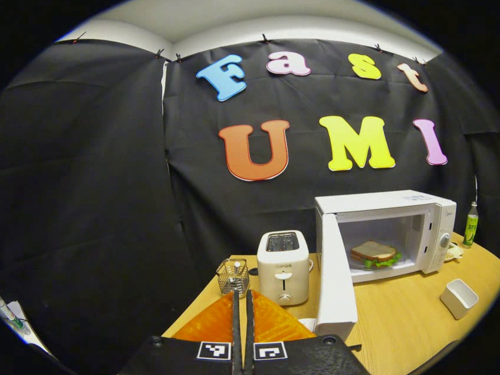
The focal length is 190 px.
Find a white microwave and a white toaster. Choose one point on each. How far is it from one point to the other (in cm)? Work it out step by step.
White microwave: at (385, 204), depth ≈ 37.2 cm
White toaster: at (282, 267), depth ≈ 37.8 cm
Difference across the image ≈ 30.7 cm
Depth difference = 37.8 − 37.2 = 0.6 cm
Straight-line distance = √(difference across the image² + depth difference²) = √(30.7² + 0.6²) = 30.7 cm
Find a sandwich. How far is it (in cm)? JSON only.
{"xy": [372, 253], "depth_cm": 43.4}
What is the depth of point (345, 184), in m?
0.707
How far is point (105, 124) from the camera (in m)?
0.492
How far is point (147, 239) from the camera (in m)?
0.674
